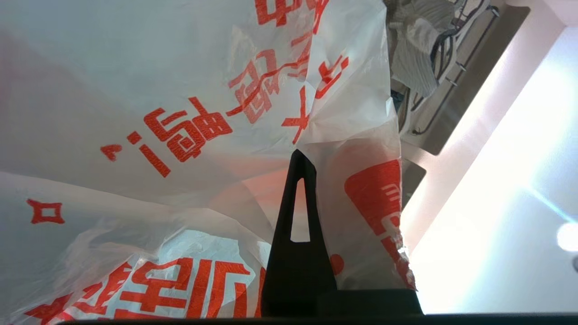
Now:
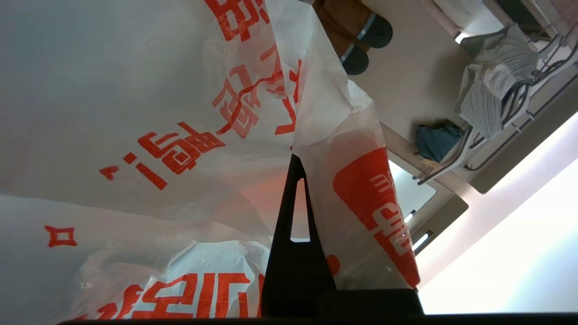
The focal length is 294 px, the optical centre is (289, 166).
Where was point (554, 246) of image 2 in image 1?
[516, 194]
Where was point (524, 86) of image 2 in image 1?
[448, 38]
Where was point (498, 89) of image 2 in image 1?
[424, 44]
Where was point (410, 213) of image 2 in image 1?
hidden
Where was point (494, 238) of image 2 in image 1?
[459, 200]
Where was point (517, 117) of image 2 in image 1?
[449, 70]
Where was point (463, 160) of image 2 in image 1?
[410, 124]
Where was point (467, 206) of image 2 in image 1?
[424, 171]
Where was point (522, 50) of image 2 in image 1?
out of view
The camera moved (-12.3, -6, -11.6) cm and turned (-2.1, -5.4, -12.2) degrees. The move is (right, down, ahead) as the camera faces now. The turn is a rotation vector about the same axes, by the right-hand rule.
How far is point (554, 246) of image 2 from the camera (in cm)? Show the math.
In image 1: (516, 194)
Lens distortion: small
Corrected for the turn = (516, 194) rotated by (2.1, 5.4, 12.2) degrees = (551, 239)
Shift in y = 239 − 246 = -7 px, too small to triangulate
Estimated depth ≈ 126.2 cm
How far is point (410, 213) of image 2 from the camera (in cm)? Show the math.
In image 1: hidden, so can't triangulate
Estimated depth ≈ 141.7 cm
